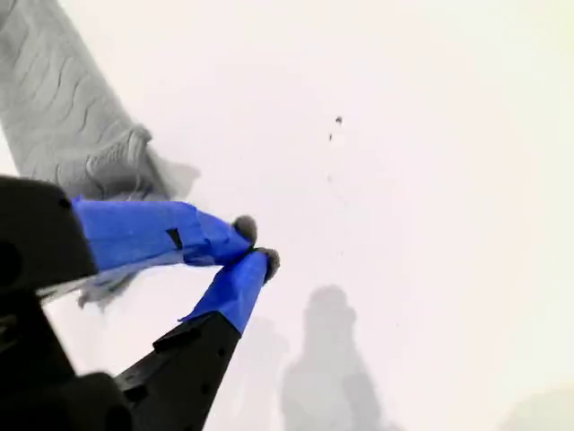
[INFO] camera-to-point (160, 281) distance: 24.3 centimeters
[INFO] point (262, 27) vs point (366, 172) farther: point (262, 27)
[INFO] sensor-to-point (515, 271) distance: 16.5 centimeters
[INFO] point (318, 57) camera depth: 22.3 centimeters
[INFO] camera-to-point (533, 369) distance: 15.8 centimeters
